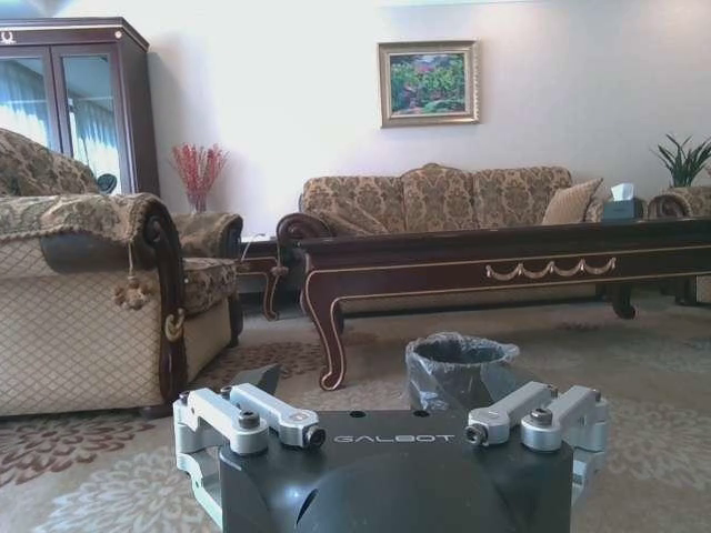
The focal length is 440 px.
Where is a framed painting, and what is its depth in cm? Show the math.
Location: (428, 83)
Endpoints: (380, 85), (479, 81)
Apparent size = sqrt((479 - 380)**2 + (85 - 81)**2) = 99 px
Actual size ~ 78.5 cm
Distance = focal length * actual size / apparent size = 440 * 78.5 / 99 = 348.9 cm
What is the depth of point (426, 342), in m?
1.017
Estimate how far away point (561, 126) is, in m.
3.523
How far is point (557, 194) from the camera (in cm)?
313.5
